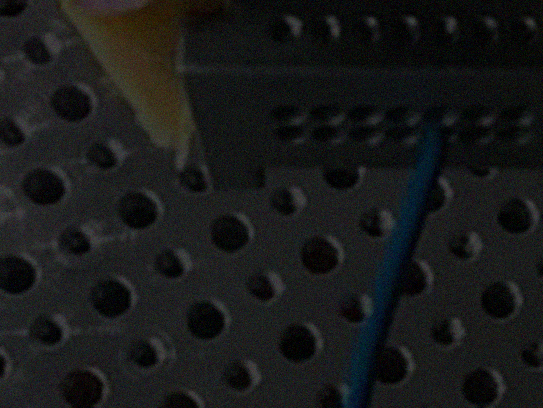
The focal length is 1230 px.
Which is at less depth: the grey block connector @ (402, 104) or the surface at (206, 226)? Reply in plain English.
The grey block connector @ (402, 104) and the surface at (206, 226) differ in depth, and the closer of them is the grey block connector @ (402, 104).

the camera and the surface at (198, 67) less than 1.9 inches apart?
no

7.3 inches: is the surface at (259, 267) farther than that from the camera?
yes

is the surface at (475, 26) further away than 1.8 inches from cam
yes

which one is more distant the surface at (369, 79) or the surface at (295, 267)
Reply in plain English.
In terms of distance to the camera, between the surface at (369, 79) and the surface at (295, 267) the larger belongs to the surface at (295, 267).

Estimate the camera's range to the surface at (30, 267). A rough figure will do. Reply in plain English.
The range from the camera to the surface at (30, 267) is 11 inches.

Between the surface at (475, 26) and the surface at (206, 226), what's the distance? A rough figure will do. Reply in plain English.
As the crow flies, the surface at (475, 26) to the surface at (206, 226) is 6 inches.

